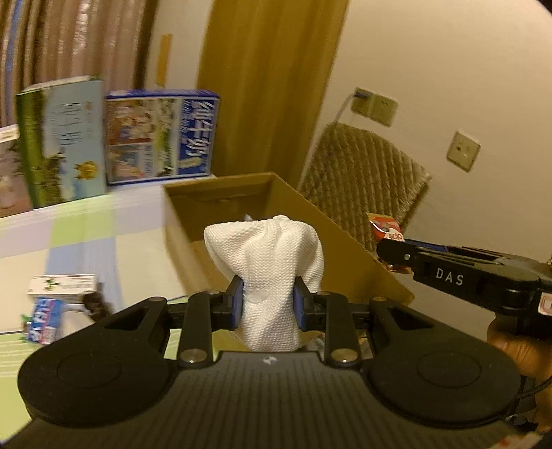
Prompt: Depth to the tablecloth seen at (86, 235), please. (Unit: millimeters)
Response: 411 mm.

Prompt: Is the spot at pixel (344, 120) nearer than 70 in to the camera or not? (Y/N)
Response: Y.

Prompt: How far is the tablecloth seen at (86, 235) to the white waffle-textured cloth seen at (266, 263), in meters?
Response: 0.449 m.

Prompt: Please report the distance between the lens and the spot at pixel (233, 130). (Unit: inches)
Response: 30.5 in.

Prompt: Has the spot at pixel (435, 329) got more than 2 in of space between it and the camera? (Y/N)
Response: Y.

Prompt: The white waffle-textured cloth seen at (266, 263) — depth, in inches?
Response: 5.3 in.

